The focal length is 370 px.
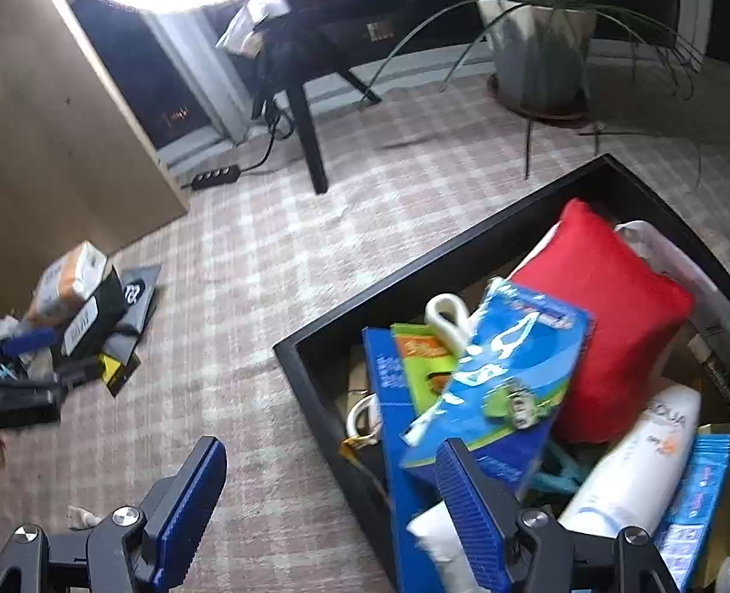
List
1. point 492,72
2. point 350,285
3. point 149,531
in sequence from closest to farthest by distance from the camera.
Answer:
1. point 149,531
2. point 350,285
3. point 492,72

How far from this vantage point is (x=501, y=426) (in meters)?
0.153

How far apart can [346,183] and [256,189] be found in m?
0.103

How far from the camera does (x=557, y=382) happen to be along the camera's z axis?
0.497ft

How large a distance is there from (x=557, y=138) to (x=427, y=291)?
27.3 centimetres

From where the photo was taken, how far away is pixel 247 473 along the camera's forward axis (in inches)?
9.41

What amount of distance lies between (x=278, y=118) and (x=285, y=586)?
0.466 metres

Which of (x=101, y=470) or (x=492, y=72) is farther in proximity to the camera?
(x=492, y=72)

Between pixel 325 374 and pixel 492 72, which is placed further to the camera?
pixel 492 72

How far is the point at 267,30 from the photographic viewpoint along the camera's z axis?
27.2 centimetres

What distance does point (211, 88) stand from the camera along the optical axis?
0.378 metres

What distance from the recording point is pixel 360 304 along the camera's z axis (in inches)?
9.47

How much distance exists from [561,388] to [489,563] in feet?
0.357

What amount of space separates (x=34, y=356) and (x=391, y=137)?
0.528 meters

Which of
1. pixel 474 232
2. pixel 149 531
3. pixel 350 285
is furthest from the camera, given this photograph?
pixel 350 285

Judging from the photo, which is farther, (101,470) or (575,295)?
(101,470)

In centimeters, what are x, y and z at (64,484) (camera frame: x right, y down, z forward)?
(-30.3, 18.4, 24.9)

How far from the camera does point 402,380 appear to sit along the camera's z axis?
19.4 cm

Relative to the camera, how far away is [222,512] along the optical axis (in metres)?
0.226

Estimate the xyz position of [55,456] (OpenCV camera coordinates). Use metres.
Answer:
(-0.330, 0.163, 0.267)

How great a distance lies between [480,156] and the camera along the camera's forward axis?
35.7 centimetres

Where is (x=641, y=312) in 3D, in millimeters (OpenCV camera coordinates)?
(145, 3, 155)

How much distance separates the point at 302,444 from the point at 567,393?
178 mm
